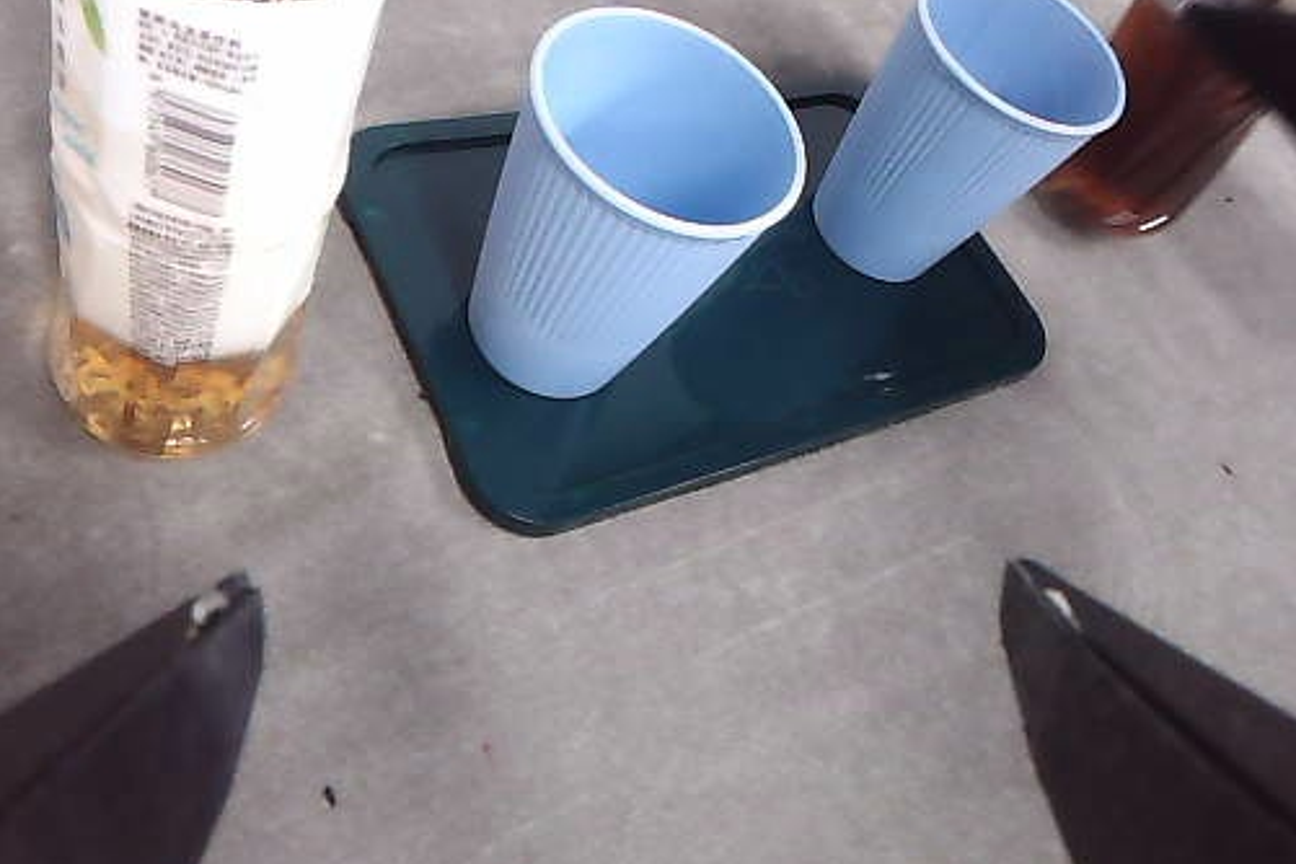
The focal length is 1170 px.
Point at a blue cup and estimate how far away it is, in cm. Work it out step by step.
Pixel: (911, 156)
Edges: (812, 212), (1073, 7)
Size in pixels = √((1073 - 812)² + (212 - 7)²) = 332 px
Real size ≈ 12.2 cm
Distance = focal length × real size / size in pixels = 1170 × 12.2 / 332 = 43.0 cm
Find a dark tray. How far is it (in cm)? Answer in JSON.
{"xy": [803, 355], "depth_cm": 43.9}
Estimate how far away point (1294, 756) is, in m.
0.082
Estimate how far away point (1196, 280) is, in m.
0.569
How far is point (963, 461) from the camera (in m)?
0.445
